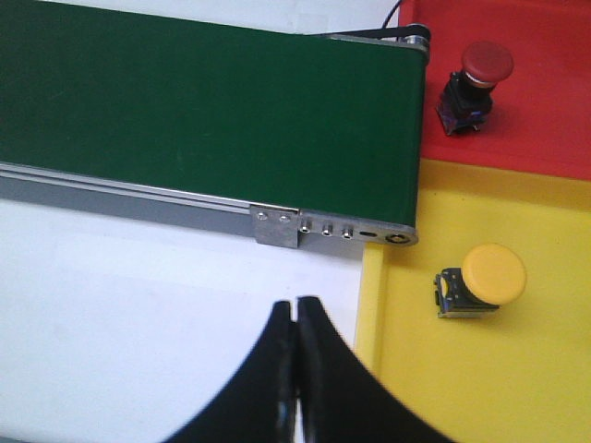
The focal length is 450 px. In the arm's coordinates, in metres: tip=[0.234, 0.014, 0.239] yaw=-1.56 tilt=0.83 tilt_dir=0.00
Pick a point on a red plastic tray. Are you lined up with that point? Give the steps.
Red plastic tray: at (536, 131)
Spot straight below the gripper: (300, 405)
Error right in the image ≈ 0.213 m
Error up in the image ≈ 0.221 m
Image right, in the arm's axes = (cos(yaw), sin(yaw)) = (cos(-1.56), sin(-1.56)) = (0.011, -1.000)
Image up, in the arm's axes = (-sin(yaw), cos(yaw)) = (1.000, 0.011)
Move = error right × image right + error up × image up = 0.213 × (0.011, -1.000) + 0.221 × (1.000, 0.011) = (0.223, -0.211) m
Target = tip + move = (0.234, 0.014) + (0.223, -0.211) = (0.457, -0.197) m
Length of the move = √(0.223² + (-0.211)²) = 0.307 m
Lined up (within 0.02 m)? 0.307 ≥ 0.02, so no
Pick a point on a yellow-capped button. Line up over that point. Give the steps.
Yellow-capped button: at (493, 271)
Spot straight below the gripper: (300, 405)
Error right in the image ≈ 0.117 m
Error up in the image ≈ 0.067 m
Image right, in the arm's axes = (cos(yaw), sin(yaw)) = (cos(-1.56), sin(-1.56)) = (0.011, -1.000)
Image up, in the arm's axes = (-sin(yaw), cos(yaw)) = (1.000, 0.011)
Move = error right × image right + error up × image up = 0.117 × (0.011, -1.000) + 0.067 × (1.000, 0.011) = (0.068, -0.116) m
Target = tip + move = (0.234, 0.014) + (0.068, -0.116) = (0.302, -0.102) m
Length of the move = √(0.068² + (-0.116)²) = 0.134 m
Lined up already (within 0.02 m)? 0.134 ≥ 0.02, so no
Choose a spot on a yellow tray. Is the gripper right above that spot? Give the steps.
Yellow tray: at (501, 377)
Spot straight below the gripper: (300, 405)
Error right in the image ≈ 0.142 m
Error up in the image ≈ 0.016 m
Image right, in the arm's axes = (cos(yaw), sin(yaw)) = (cos(-1.56), sin(-1.56)) = (0.011, -1.000)
Image up, in the arm's axes = (-sin(yaw), cos(yaw)) = (1.000, 0.011)
Move = error right × image right + error up × image up = 0.142 × (0.011, -1.000) + 0.016 × (1.000, 0.011) = (0.018, -0.142) m
Target = tip + move = (0.234, 0.014) + (0.018, -0.142) = (0.252, -0.128) m
Length of the move = √(0.018² + (-0.142)²) = 0.143 m
Lined up (within 0.02 m)? 0.143 ≥ 0.02, so no
